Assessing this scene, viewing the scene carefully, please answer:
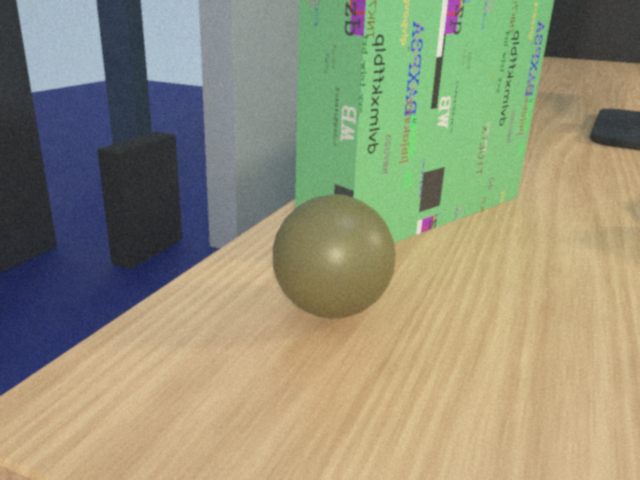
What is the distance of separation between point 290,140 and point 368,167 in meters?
2.049

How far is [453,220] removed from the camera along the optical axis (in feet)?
1.343

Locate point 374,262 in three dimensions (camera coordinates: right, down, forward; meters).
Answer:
(0.024, 0.010, 0.254)

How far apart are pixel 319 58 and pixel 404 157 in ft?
0.258

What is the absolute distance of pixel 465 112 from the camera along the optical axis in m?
0.376

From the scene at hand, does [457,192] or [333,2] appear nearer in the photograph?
[333,2]

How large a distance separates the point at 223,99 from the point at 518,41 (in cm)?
161.0

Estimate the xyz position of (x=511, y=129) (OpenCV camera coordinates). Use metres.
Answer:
(0.143, -0.083, 0.422)

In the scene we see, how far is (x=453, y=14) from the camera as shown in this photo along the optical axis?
1.099 feet

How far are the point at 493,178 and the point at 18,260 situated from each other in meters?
1.922

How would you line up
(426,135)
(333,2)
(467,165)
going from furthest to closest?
(467,165)
(426,135)
(333,2)

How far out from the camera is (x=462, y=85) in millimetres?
364

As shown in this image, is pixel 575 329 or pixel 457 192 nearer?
pixel 575 329

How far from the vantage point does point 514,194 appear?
0.459 meters

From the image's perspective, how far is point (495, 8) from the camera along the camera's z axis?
1.183ft

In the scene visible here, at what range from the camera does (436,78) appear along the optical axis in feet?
1.128

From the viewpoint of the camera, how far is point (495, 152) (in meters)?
0.418

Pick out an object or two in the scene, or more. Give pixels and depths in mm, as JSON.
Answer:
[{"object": "ball", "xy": [334, 256], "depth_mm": 248}]
